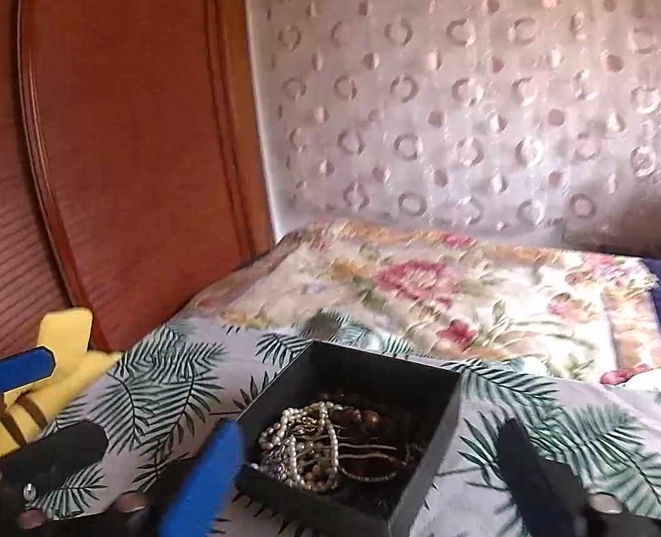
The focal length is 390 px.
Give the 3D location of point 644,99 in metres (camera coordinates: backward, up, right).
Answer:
(-1.288, 0.922, 1.487)

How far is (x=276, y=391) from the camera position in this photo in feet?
0.918

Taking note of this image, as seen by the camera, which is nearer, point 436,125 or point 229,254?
point 229,254

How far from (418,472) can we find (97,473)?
0.957ft

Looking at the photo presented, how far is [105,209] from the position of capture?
2.941 feet

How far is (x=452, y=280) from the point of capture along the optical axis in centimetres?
111.8

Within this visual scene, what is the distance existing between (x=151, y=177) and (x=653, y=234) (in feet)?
7.407

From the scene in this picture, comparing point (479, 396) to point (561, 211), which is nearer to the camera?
point (479, 396)

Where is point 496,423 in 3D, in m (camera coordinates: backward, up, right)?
(-0.273, -0.123, 0.134)

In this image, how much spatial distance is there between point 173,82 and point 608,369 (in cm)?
140.8

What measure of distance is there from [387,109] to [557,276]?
52.05 inches

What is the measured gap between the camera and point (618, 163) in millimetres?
1490

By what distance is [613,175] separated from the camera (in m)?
1.527

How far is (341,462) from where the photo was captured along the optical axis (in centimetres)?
24.3

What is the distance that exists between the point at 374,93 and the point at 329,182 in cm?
60.3

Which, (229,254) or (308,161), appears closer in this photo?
(229,254)

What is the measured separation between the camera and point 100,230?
883 millimetres

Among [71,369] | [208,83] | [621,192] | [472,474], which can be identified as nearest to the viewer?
[472,474]

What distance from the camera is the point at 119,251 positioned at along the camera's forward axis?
3.113ft

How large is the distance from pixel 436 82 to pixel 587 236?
1.139 m

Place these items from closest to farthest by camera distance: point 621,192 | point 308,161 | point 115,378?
point 115,378
point 621,192
point 308,161

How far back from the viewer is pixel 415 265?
1241 mm

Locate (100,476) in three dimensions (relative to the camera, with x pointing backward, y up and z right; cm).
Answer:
(-26.9, -17.9, -21.9)
